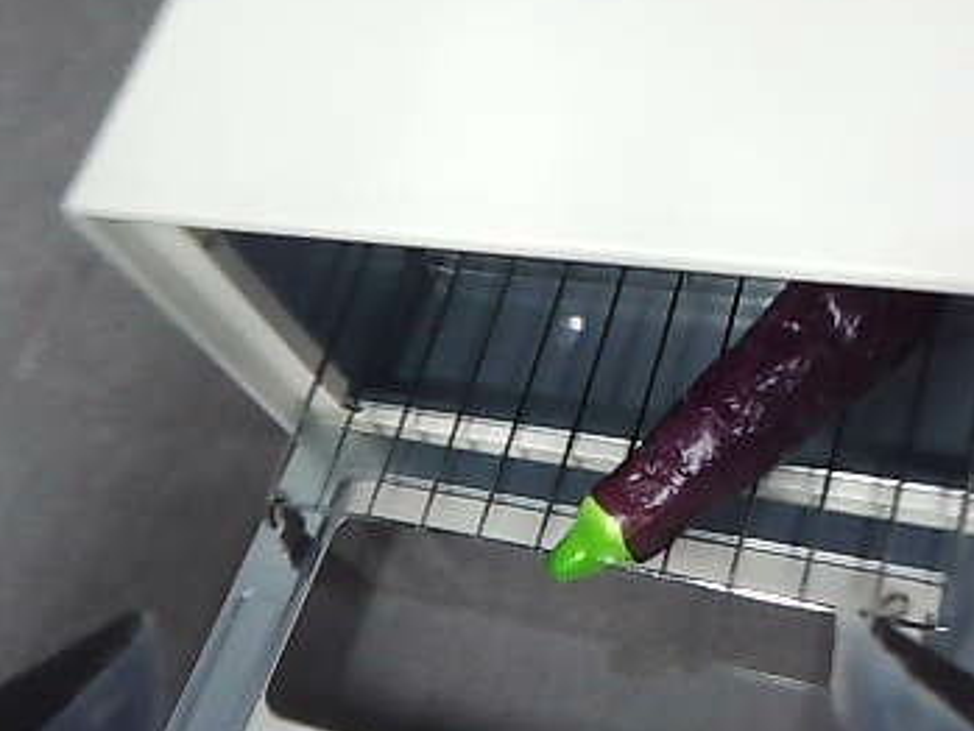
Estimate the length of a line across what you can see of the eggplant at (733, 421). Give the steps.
Physical size ≈ 3.7 cm
Edge pixels: (698, 380), (772, 467)
Size in the image = √((772 − 698)² + (467 − 380)²) = 114 px
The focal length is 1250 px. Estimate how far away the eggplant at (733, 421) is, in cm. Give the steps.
Distance = focal length × physical size ÷ size in the image = 1250 × 3.7 ÷ 114 = 40.6 cm
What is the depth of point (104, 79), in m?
0.755
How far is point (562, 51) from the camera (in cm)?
37.2
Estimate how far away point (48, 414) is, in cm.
63.9
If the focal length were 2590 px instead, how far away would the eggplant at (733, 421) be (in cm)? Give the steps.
Distance = focal length × physical size ÷ size in the image = 2590 × 3.7 ÷ 114 = 84.1 cm
